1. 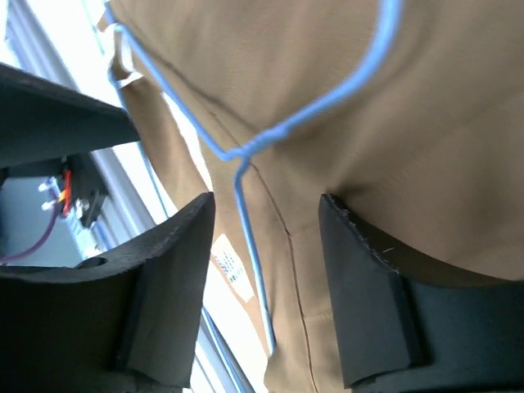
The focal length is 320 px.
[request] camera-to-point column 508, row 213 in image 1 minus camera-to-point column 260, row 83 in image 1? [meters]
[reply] -0.06 m
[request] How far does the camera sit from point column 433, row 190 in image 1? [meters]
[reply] 0.13 m
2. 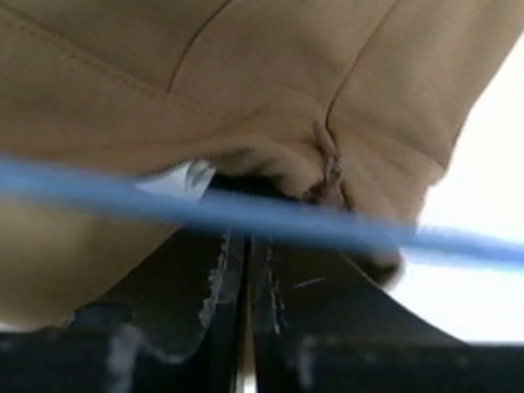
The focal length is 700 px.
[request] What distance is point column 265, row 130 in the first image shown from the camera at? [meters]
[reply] 0.19 m
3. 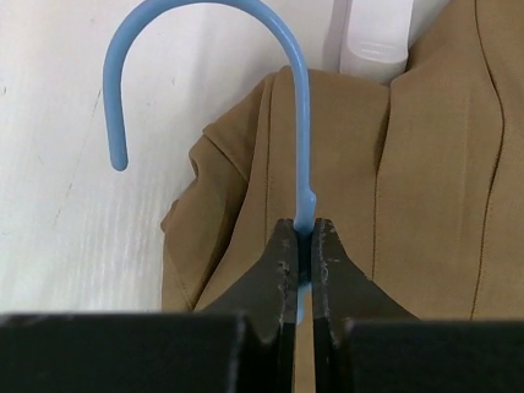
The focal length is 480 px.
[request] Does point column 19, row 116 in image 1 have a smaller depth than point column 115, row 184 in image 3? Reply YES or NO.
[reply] YES
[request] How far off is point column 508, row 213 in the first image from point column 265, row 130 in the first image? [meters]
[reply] 0.12 m
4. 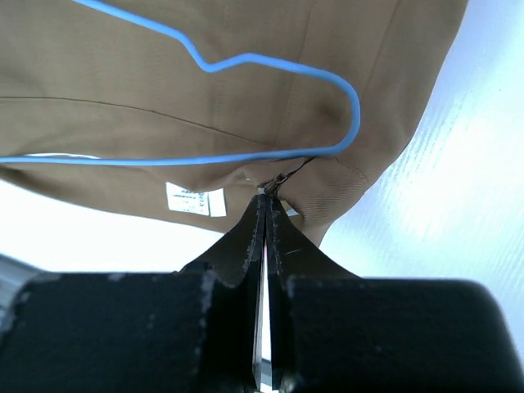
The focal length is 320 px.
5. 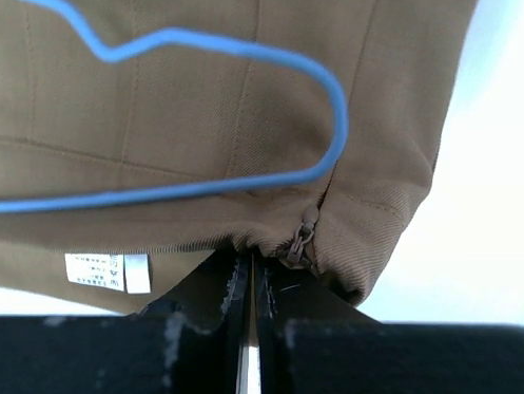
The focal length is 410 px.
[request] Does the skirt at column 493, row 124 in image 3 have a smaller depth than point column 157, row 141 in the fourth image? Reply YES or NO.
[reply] YES
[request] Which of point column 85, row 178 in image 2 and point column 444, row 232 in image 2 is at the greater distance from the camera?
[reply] point column 444, row 232 in image 2
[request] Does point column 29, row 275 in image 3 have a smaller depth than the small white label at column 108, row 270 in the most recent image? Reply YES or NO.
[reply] NO
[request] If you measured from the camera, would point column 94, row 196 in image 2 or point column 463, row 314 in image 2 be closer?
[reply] point column 94, row 196 in image 2
